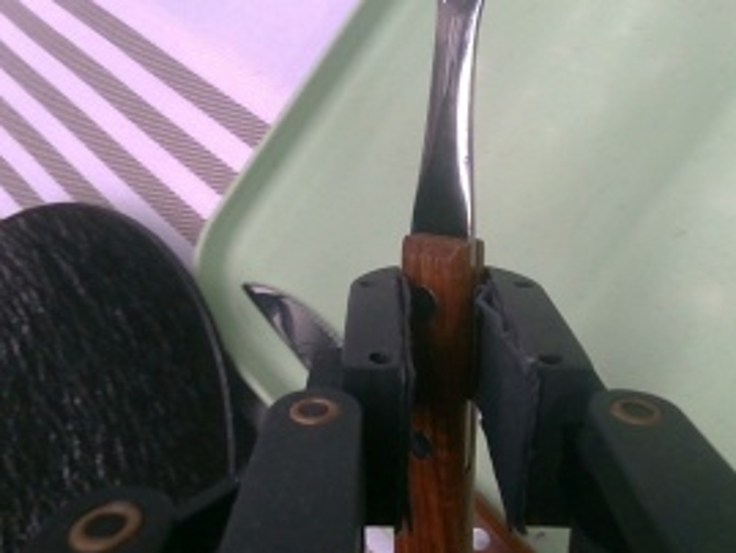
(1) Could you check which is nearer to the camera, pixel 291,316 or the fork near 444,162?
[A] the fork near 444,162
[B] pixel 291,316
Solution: [A] the fork near 444,162
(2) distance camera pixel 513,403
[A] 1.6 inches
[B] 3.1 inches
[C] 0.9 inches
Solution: [B] 3.1 inches
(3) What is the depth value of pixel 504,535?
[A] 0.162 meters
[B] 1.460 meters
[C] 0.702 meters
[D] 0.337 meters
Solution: [A] 0.162 meters
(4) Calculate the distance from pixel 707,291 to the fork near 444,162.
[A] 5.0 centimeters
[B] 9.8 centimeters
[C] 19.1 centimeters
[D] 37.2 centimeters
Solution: [B] 9.8 centimeters
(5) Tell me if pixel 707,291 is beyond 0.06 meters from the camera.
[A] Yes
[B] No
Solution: [A] Yes
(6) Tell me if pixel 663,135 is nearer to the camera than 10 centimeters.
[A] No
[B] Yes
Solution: [A] No
